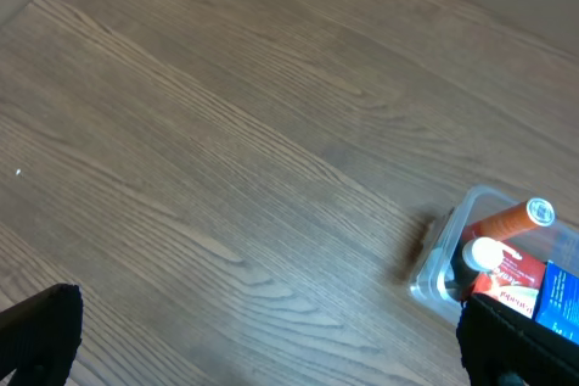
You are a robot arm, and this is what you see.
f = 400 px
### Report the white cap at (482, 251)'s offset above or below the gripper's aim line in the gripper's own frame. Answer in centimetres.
It's 16.2 centimetres down in the gripper's frame.

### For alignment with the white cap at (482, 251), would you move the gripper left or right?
Easy: right.

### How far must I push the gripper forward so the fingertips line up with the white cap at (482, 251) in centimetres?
22.9 centimetres.

